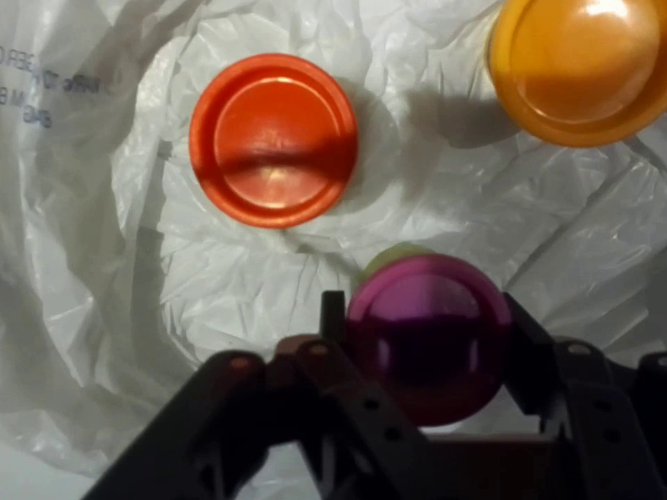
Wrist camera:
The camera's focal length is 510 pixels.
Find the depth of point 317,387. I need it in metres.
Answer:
Looks like 0.108 metres.
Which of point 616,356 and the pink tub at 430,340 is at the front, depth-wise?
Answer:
The pink tub at 430,340 sits closer.
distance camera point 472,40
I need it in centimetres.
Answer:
It's about 17.8 centimetres away.
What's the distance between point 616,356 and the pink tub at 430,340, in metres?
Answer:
0.102 metres
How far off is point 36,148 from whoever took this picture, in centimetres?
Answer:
Looks like 16.6 centimetres.
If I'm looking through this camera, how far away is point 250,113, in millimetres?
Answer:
Somewhere near 152 millimetres.
